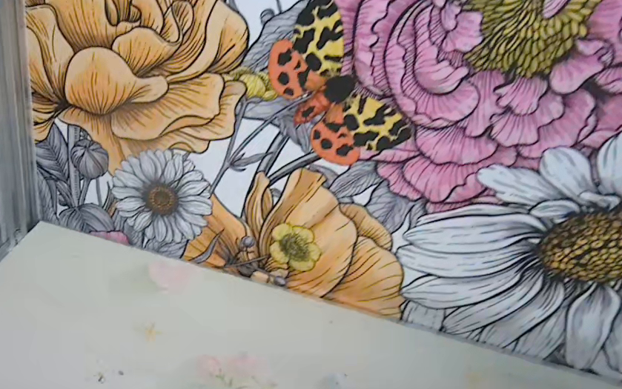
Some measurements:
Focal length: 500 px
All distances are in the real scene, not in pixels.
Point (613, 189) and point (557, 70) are 12.1cm apart.
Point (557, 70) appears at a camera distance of 51.4cm.
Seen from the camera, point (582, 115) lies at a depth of 52.8cm.
